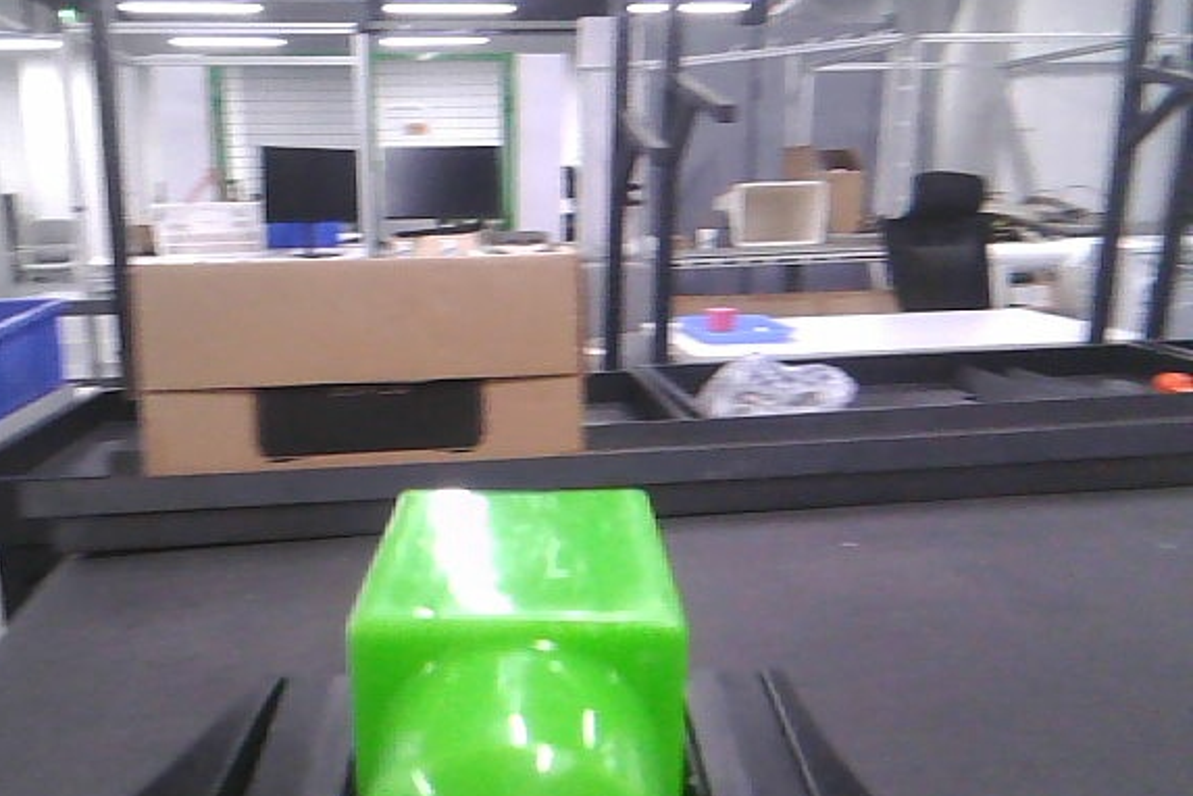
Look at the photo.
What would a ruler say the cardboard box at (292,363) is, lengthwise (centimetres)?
Maybe 44.4 centimeters.
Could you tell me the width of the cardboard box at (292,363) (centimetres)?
Approximately 21.0 centimeters.
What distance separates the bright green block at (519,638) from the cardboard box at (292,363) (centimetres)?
~97.9 centimeters
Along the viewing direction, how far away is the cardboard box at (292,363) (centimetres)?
I'd estimate 104.7 centimeters.
